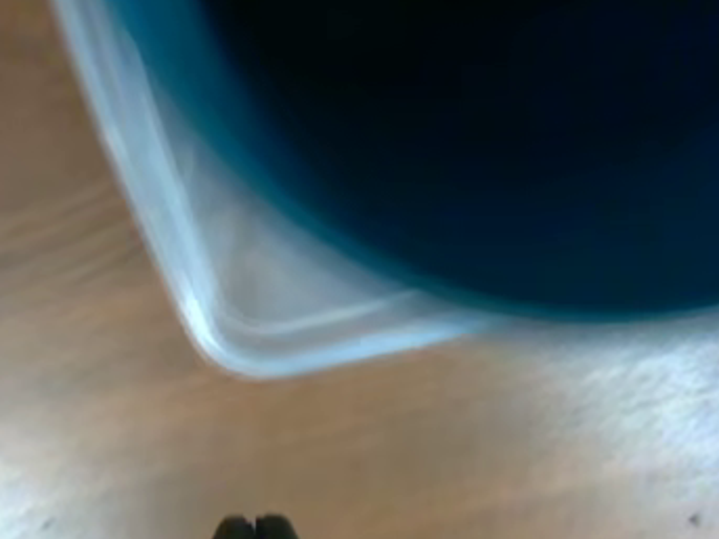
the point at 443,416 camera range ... 310 mm
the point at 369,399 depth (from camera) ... 301 mm
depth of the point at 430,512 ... 331 mm
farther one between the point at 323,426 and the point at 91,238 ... the point at 323,426
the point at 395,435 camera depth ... 311 mm
